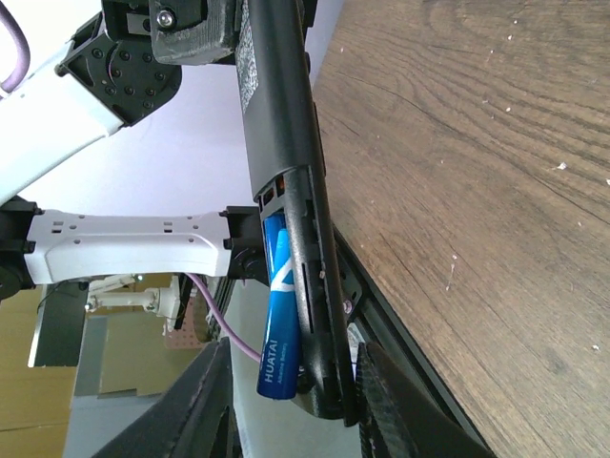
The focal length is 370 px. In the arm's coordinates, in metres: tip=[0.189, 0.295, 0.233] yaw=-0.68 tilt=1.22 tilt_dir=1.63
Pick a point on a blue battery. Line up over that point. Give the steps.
Blue battery: at (278, 372)
Spot straight below the gripper: (309, 363)
Error right in the image ≈ 0.000 m
Error up in the image ≈ -0.002 m
Image right, in the arm's axes = (cos(yaw), sin(yaw)) = (cos(-0.68), sin(-0.68)) = (0.778, -0.629)
Image up, in the arm's axes = (-sin(yaw), cos(yaw)) = (0.629, 0.778)
Move = error right * image right + error up * image up = 0.000 * (0.778, -0.629) + (-0.002) * (0.629, 0.778) = (-0.001, -0.002) m
Goal = tip + move = (0.189, 0.295) + (-0.001, -0.002) = (0.188, 0.293) m
Distance to move = sqrt((-0.001)^2 + (-0.002)^2) = 0.002 m
Already lined up (within 0.02 m)? 0.002 < 0.02, so yes
